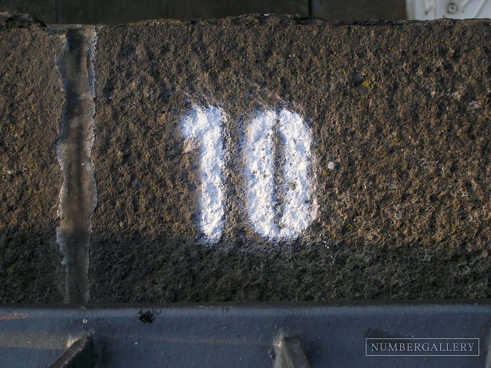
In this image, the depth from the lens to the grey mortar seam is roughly 581 mm.
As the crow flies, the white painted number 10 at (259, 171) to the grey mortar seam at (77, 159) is 201 mm.
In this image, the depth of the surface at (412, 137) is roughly 565 mm.
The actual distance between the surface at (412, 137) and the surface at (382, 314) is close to 197 mm.
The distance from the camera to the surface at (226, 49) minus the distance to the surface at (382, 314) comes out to 100 mm.
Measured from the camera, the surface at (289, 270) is 571 mm away.
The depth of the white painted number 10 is 573 mm.
